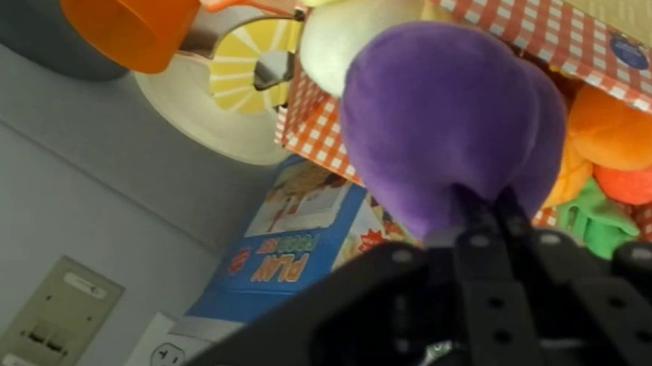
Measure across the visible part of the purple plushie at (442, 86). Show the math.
Real span ≈ 5.6 cm
Opposite edges: (422, 21), (478, 198)
Span in the image = √((478 − 422)² + (198 − 21)²) = 186 px
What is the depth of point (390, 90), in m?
0.157
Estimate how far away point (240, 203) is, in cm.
65.8
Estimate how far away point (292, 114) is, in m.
0.335
